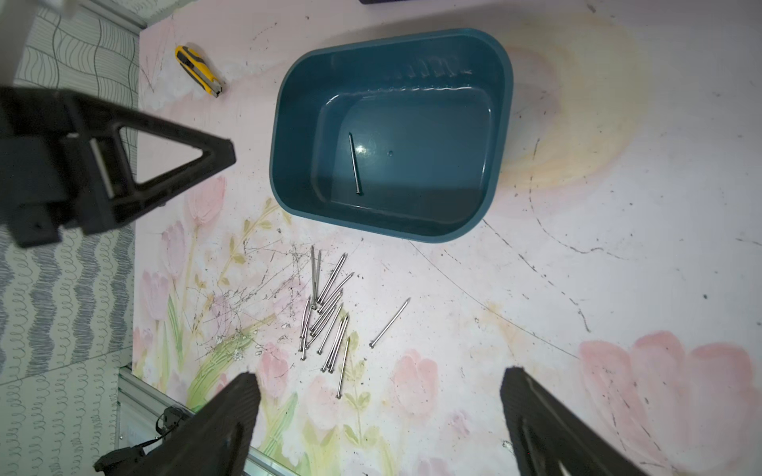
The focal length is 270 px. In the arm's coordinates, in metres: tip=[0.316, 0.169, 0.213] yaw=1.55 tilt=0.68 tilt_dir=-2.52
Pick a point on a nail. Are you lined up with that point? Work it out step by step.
Nail: at (374, 341)
Where the gripper would land, going straight down: (464, 297)
Offset right in the image ≈ -0.104 m
Offset up in the image ≈ -0.055 m
Image right, in the arm's axes = (cos(yaw), sin(yaw)) = (cos(1.55), sin(1.55)) = (0.021, 1.000)
Image up, in the arm's axes = (-sin(yaw), cos(yaw)) = (-1.000, 0.021)
Move = offset right * image right + offset up * image up = -0.104 * (0.021, 1.000) + (-0.055) * (-1.000, 0.021) = (0.053, -0.105) m
Target = tip + move = (0.316, 0.169) + (0.053, -0.105) = (0.369, 0.064) m
Distance to move = sqrt(0.053^2 + (-0.105)^2) = 0.118 m
Lined up (within 0.02 m)? 0.118 >= 0.02, so no
